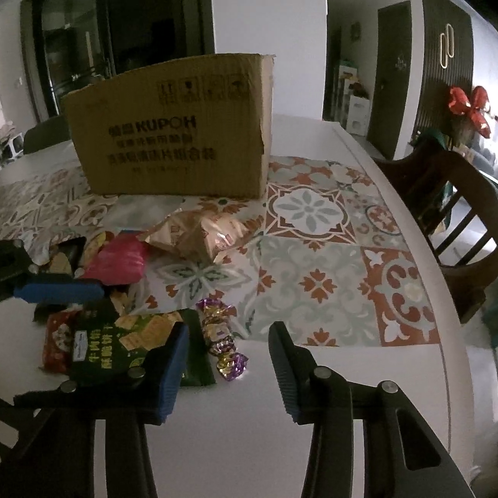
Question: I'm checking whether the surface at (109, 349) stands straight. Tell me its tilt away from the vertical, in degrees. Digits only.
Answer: 78

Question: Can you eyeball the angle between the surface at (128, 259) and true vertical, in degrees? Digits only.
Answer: 78

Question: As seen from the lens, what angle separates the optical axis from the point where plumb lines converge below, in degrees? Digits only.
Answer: 45

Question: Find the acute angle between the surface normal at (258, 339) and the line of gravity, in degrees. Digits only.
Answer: 0

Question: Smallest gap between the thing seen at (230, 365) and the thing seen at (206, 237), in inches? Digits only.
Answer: 2.3

